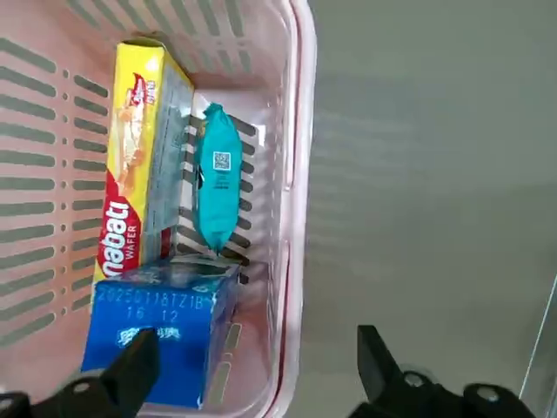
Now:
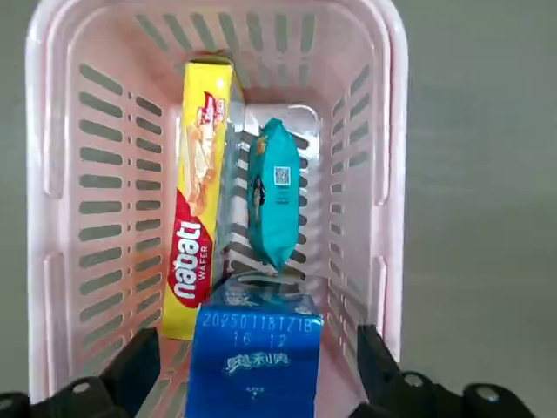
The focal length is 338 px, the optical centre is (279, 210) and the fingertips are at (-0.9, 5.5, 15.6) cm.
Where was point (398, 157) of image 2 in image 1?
[302, 141]
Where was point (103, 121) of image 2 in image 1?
[29, 98]
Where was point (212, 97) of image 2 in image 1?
[142, 78]
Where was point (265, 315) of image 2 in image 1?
[159, 292]
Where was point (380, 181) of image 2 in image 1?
[287, 165]
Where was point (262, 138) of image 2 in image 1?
[203, 123]
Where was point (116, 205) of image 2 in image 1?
[46, 182]
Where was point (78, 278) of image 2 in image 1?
out of view
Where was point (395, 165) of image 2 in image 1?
[299, 150]
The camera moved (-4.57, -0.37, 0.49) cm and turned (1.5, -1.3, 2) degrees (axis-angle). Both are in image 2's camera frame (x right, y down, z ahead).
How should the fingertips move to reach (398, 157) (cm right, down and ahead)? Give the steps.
Match in image 1: (302, 141)
Lens distortion: small
With the camera's turn undone = (302, 141) rotated by (-1.5, 1.3, -2) degrees = (307, 149)
Disparity in x = 307 - 398 = -91 px
Pixels from centre = 307 - 279 = 28 px
Depth = (focal length * move right - pixels from centre * move ahead) / disparity = (338 * (-4.57) - 28 * 0.49) / (-91) = (-1544.66 - 13.72) / (-91) = -1558.38 / (-91) = 17.1 cm
Right of the camera = (x - centre x) * depth / focal length = (398 - 279) * 17.1 / 338 = 6.0 cm
Down from the camera = (y - centre y) * depth / focal length = (157 - 210) * 17.1 / 338 = -2.7 cm
From the fingertips = (right, down, depth) - fingertips = (6.0, -2.7, 17.1) - (-0.9, 5.5, 15.6) = (6.9, -8.2, 1.5) cm
Between the fingers? no
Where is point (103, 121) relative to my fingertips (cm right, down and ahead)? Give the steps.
Match in image 1: (29, 98)
Lens distortion: small
With the camera's turn undone = (29, 98) rotated by (-1.5, 1.3, -2) degrees = (39, 118)
Disparity in x = 39 - 103 = -64 px
Pixels from centre = 39 - 279 = -240 px
Depth = (focal length * move right - pixels from centre * move ahead) / disparity = (338 * (-4.57) - (-240) * 0.49) / (-64) = (-1544.66 - (-117.6)) / (-64) = -1427.06 / (-64) = 22.3 cm
Right of the camera: about -11.8 cm
Down from the camera: about -5.9 cm
From the fingertips = (right, down, depth) - fingertips = (-11.8, -5.9, 22.3) - (-0.9, 5.5, 15.6) = (-10.9, -11.4, 6.7) cm
Between the fingers? no
